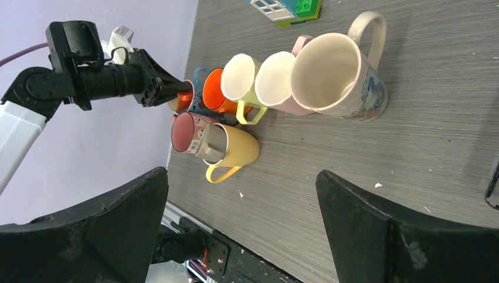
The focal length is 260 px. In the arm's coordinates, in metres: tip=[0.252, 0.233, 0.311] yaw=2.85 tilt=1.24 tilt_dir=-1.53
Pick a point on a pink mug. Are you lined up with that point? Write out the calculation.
Pink mug: pixel (191, 123)
Where the gripper would land if it went straight down: (388, 192)
Error right in the image ≈ -0.311 m
Error up in the image ≈ 0.142 m
Image right, in the arm's axes = (cos(yaw), sin(yaw)) = (cos(2.85), sin(2.85)) = (-0.958, 0.287)
Image up, in the arm's axes = (-sin(yaw), cos(yaw)) = (-0.287, -0.958)
Move = error right · image right + error up · image up = -0.311 · (-0.958, 0.287) + 0.142 · (-0.287, -0.958) = (0.257, -0.225) m
Goal = tip + move = (0.252, 0.233) + (0.257, -0.225) = (0.509, 0.008) m
Length of the move = √(0.257² + (-0.225)²) = 0.342 m
Lined up (within 0.02 m)? 0.342 ≥ 0.02, so no
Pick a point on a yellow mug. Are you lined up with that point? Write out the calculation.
Yellow mug: pixel (243, 145)
Where the gripper would land if it went straight down: (388, 192)
Error right in the image ≈ -0.225 m
Error up in the image ≈ 0.092 m
Image right, in the arm's axes = (cos(yaw), sin(yaw)) = (cos(2.85), sin(2.85)) = (-0.958, 0.287)
Image up, in the arm's axes = (-sin(yaw), cos(yaw)) = (-0.287, -0.958)
Move = error right · image right + error up · image up = -0.225 · (-0.958, 0.287) + 0.092 · (-0.287, -0.958) = (0.189, -0.153) m
Goal = tip + move = (0.252, 0.233) + (0.189, -0.153) = (0.441, 0.080) m
Length of the move = √(0.189² + (-0.153)²) = 0.243 m
Lined up (within 0.02 m)? 0.243 ≥ 0.02, so no
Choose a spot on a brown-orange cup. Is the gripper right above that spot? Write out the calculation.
Brown-orange cup: pixel (217, 103)
Where the gripper would land if it went straight down: (388, 192)
Error right in the image ≈ -0.277 m
Error up in the image ≈ 0.185 m
Image right, in the arm's axes = (cos(yaw), sin(yaw)) = (cos(2.85), sin(2.85)) = (-0.958, 0.287)
Image up, in the arm's axes = (-sin(yaw), cos(yaw)) = (-0.287, -0.958)
Move = error right · image right + error up · image up = -0.277 · (-0.958, 0.287) + 0.185 · (-0.287, -0.958) = (0.212, -0.257) m
Goal = tip + move = (0.252, 0.233) + (0.212, -0.257) = (0.464, -0.024) m
Length of the move = √(0.212² + (-0.257)²) = 0.333 m
Lined up (within 0.02 m)? 0.333 ≥ 0.02, so no
